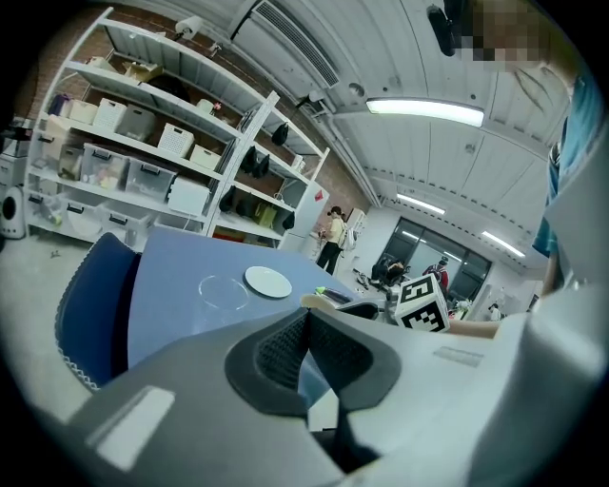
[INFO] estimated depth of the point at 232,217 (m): 1.6
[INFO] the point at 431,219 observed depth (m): 3.8
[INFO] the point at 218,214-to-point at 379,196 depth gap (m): 3.3
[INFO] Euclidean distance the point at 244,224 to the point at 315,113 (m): 1.9
